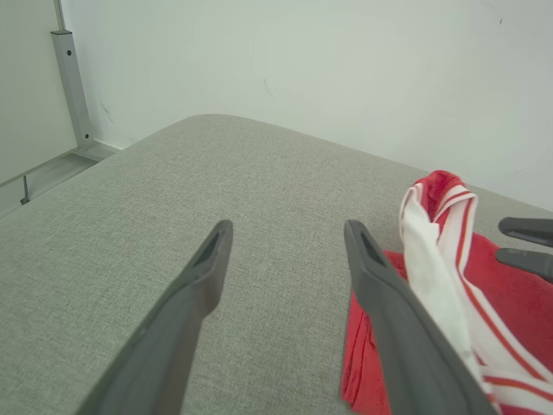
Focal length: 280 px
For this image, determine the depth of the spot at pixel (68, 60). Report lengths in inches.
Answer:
24.5
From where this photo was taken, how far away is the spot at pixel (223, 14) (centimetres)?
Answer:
54.2
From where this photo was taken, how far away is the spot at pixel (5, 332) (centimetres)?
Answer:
16.4
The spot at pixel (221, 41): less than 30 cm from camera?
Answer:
no
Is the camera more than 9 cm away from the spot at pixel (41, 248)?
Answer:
yes
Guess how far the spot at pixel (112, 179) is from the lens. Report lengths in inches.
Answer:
11.4
